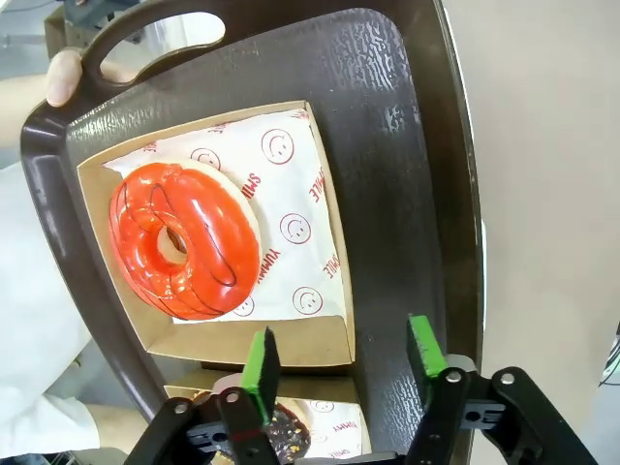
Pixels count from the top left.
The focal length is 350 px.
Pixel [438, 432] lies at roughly 7.4 centimetres from the camera.
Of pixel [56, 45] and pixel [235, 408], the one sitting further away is pixel [56, 45].
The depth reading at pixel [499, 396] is 8.6 centimetres.
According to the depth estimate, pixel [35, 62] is 117.2 centimetres from the camera.
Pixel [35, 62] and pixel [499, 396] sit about 194.8 centimetres from each other.
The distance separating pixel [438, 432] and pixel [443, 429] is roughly 0.2 centimetres.
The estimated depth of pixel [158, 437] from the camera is 8.3 centimetres.
